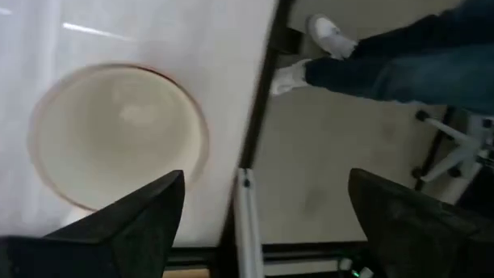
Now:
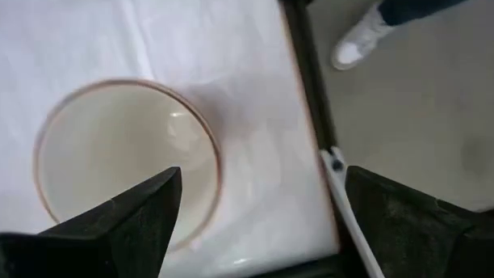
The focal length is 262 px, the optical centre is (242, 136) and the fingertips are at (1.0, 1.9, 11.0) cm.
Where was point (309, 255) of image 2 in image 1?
[196, 243]
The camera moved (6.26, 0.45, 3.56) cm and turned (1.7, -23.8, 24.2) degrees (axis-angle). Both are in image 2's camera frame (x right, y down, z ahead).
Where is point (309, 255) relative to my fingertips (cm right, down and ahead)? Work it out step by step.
Match in image 1: (196, 243)
Lens distortion: small
Without the rotation = (196, 243) rotated by (-1.7, 23.8, -24.2) degrees = (357, 244)
Shift in x = 357 - 309 = 48 px
Pixels from centre = 357 - 242 = 115 px
Depth = (focal length · move right - pixels from centre · move ahead) / shift = (262 · 6.26 - 115 · 3.56) / 48 = (1640.12 - 409.4) / 48 = 1230.72 / 48 = 25.6 cm
Right of the camera = (x - centre x) · depth / focal length = (309 - 242) · 25.6 / 262 = 6.5 cm
Down from the camera = (y - centre y) · depth / focal length = (255 - 136) · 25.6 / 262 = 11.6 cm
From the fingertips = (right, down, depth) - fingertips = (6.5, 11.6, 25.6) - (1.0, 1.9, 11.0) = (5.5, 9.7, 14.6) cm
Between the fingers? no
